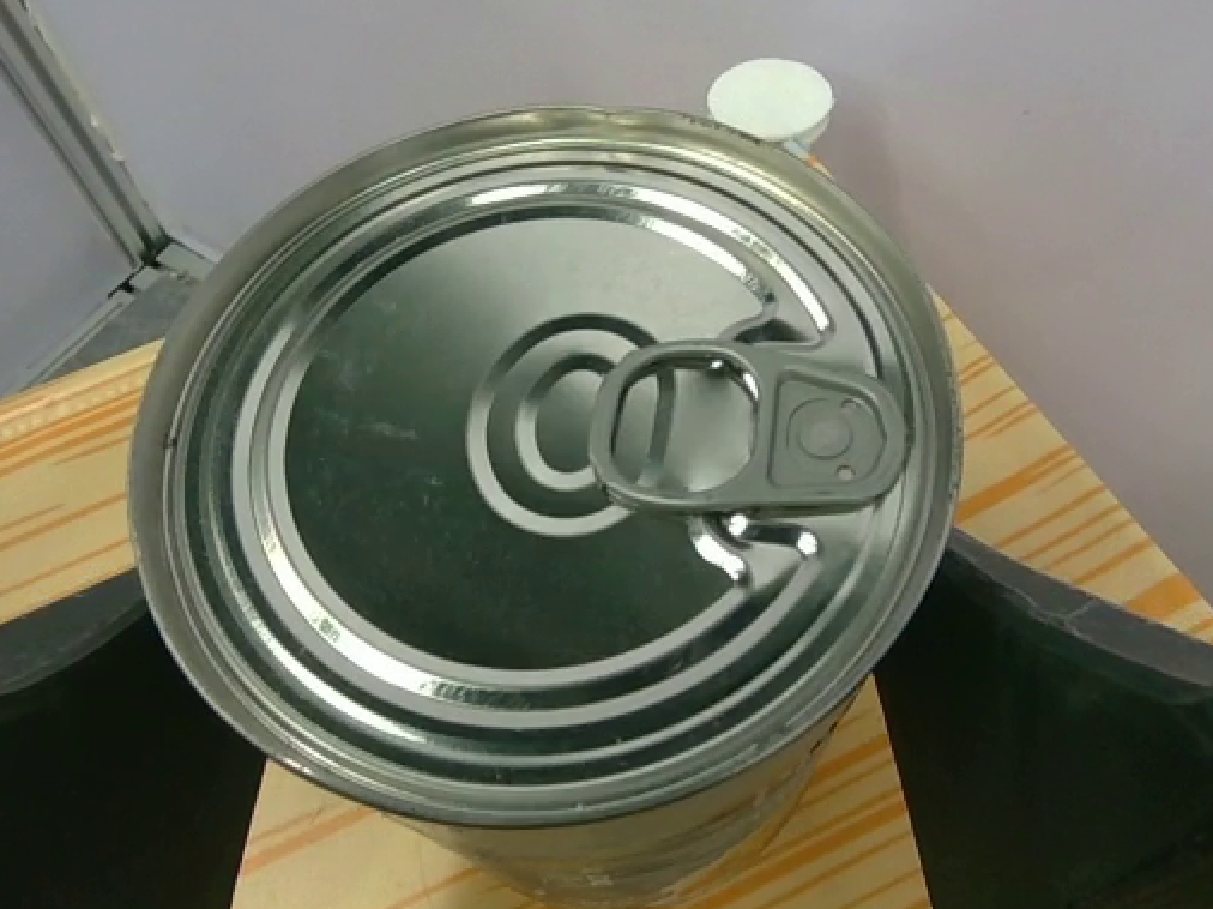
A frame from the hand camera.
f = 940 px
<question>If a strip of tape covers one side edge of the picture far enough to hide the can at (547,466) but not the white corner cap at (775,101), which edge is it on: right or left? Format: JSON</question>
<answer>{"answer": "left"}</answer>
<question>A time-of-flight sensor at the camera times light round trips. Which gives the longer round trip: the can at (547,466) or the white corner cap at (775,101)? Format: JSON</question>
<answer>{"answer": "the white corner cap"}</answer>
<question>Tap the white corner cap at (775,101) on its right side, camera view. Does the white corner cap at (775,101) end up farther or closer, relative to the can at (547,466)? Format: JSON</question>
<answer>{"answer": "closer"}</answer>
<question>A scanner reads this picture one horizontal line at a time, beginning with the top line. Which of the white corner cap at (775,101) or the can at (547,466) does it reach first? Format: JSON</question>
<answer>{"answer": "the white corner cap"}</answer>
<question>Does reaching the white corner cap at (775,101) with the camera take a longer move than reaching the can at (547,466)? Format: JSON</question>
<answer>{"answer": "yes"}</answer>
